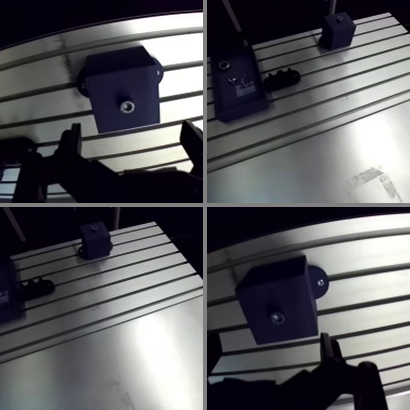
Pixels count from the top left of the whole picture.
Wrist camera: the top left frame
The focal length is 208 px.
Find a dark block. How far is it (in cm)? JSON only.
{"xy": [122, 81], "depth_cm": 20.8}
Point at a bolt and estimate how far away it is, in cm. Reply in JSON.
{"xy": [126, 106], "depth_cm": 22.1}
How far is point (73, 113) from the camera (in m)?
0.32
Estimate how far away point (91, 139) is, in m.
0.34
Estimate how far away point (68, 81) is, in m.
0.28
